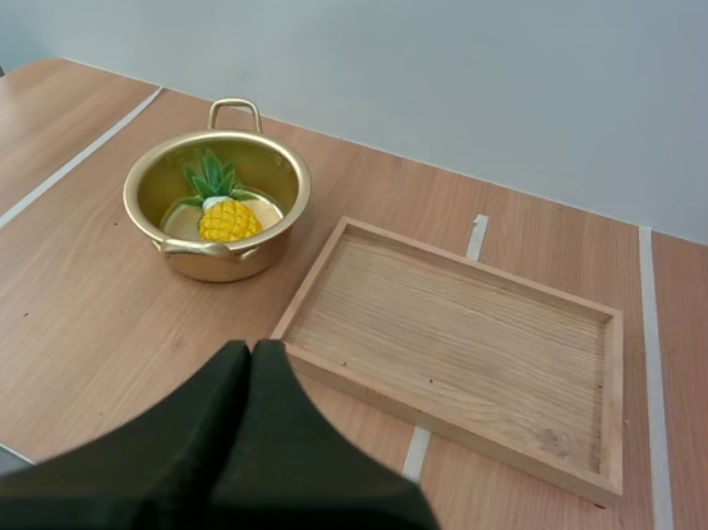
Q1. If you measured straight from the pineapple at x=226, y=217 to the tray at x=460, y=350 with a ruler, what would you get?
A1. Approximately 22.6 centimetres.

